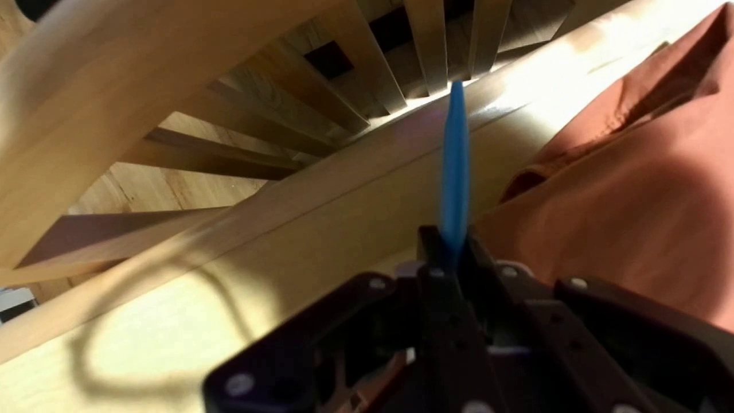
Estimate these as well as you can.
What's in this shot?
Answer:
A dark gripper with a slim blue object in its jaws, above a pale wooden seat with a slatted frame and some reddish-orange fabric on the right.
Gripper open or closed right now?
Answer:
Closed on something
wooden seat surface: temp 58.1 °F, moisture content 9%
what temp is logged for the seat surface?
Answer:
58.1 °F
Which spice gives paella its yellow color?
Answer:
Saffron
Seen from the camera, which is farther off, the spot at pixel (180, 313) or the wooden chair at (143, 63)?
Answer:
The spot at pixel (180, 313).
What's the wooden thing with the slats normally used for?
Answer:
It's normally used for sitting on.
